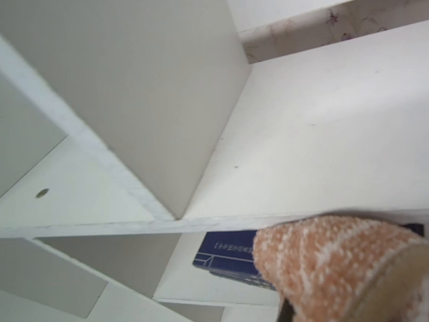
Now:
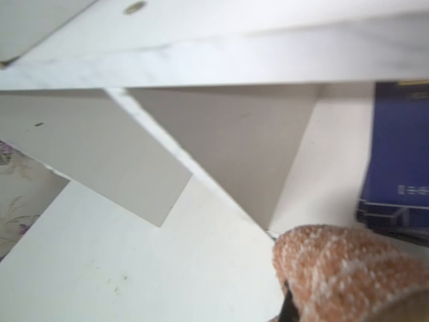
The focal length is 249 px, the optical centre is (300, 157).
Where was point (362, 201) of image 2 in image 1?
[200, 256]
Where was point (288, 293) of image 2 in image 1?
on the gripper
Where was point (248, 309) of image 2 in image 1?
out of view
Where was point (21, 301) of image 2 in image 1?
out of view
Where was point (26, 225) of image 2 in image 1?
out of view
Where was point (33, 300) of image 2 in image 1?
out of view
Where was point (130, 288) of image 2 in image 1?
out of view
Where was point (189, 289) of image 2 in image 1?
out of view
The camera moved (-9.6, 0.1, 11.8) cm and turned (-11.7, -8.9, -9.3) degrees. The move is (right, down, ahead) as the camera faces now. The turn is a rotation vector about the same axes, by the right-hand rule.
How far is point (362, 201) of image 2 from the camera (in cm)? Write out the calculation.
In image 1: (200, 256)
Lens distortion: small, but non-square pixels can throw off triangulation
Depth by eye ≈ 13.1 cm
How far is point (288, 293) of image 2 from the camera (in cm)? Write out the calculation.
In image 1: it moves with the camera, so can't triangulate
Depth by eye ≈ 8.4 cm
